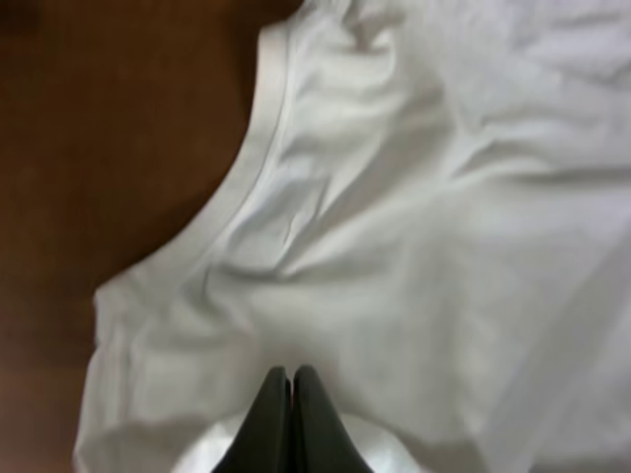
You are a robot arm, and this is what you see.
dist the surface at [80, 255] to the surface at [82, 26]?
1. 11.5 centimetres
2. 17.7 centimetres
1
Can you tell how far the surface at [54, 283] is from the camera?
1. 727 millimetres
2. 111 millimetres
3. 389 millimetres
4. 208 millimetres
4
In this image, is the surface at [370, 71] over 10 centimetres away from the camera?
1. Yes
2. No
1
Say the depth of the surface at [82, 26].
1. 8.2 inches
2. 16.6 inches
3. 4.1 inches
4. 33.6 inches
1
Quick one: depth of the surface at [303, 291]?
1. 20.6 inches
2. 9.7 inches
2
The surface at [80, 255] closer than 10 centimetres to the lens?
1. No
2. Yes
1
